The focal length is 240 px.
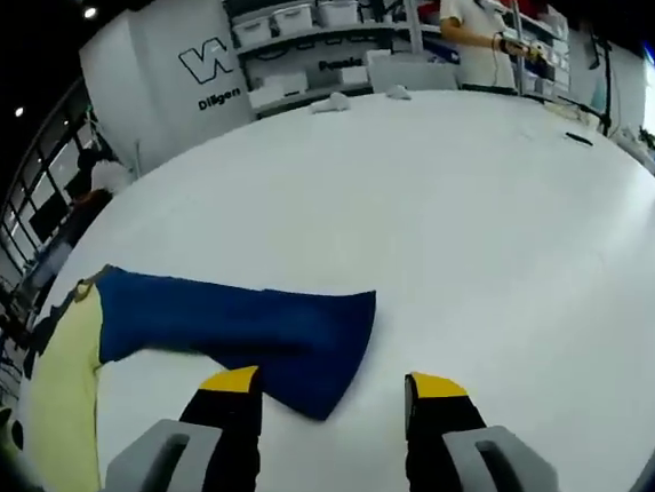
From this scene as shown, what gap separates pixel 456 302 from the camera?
0.150 m

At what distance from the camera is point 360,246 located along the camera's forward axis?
0.691ft

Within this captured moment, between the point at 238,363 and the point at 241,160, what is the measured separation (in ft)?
1.467

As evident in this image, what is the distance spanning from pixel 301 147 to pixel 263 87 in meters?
1.625

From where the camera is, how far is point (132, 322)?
0.182 m

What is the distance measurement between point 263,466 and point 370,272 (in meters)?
0.159

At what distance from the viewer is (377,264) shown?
0.626 feet

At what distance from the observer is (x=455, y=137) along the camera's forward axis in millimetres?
369

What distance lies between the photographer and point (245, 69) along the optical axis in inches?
71.71

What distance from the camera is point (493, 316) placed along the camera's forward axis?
0.133 m

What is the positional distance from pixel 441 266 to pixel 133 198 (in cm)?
87.0

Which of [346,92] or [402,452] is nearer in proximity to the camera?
[402,452]

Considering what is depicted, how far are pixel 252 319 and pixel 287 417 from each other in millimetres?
75

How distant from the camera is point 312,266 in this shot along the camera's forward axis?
8.07 inches

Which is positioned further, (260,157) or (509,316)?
(260,157)

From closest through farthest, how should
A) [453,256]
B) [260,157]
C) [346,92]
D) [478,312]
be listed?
[478,312]
[453,256]
[260,157]
[346,92]

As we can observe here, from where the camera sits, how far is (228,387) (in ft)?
0.248

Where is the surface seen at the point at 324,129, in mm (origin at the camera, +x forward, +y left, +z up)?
(517, 8, 271)

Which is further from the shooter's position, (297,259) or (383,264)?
(297,259)

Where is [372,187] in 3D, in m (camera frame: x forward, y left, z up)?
(0.281, -0.053, 0.071)

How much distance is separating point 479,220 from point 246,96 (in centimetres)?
256.4

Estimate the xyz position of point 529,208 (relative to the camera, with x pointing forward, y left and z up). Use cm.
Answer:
(20.1, -22.9, 4.8)

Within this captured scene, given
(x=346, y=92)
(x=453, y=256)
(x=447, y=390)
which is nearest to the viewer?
(x=447, y=390)
